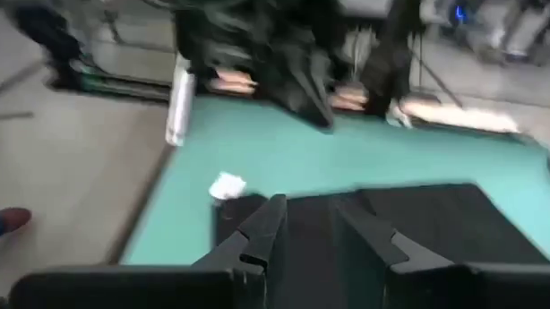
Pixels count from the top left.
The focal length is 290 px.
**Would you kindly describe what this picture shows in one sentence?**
A blurry view past dark gripper fingers shows a teal-green surface with a black item and a small white piece on it, with dark equipment in the background.

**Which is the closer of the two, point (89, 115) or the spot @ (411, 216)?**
spot @ (411, 216)

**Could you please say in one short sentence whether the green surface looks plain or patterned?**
The green surface looks plain, with no clear pattern.

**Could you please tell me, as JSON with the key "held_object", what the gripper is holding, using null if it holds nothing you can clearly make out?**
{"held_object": null}

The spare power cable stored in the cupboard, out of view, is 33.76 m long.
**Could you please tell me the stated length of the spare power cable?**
33.76 m

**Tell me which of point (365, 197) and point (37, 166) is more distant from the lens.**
point (37, 166)

